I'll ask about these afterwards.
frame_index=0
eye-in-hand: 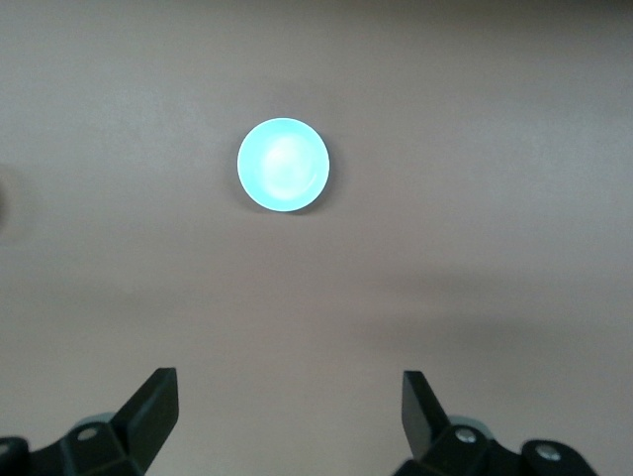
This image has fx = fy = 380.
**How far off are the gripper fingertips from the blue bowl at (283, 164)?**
40.2 centimetres from the fingertips.

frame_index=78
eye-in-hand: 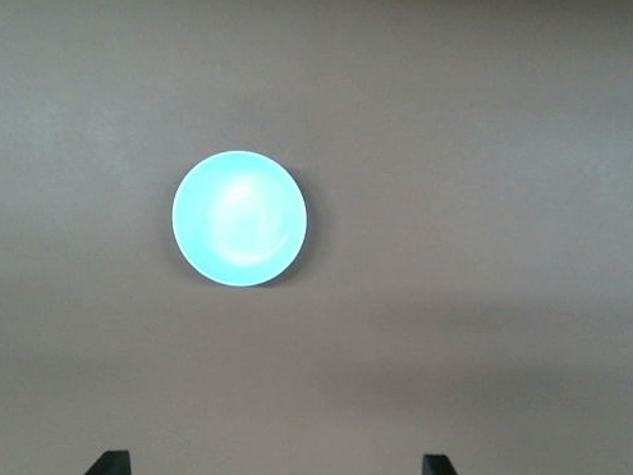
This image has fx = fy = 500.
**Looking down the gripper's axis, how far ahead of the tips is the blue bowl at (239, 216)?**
Approx. 32.2 centimetres.

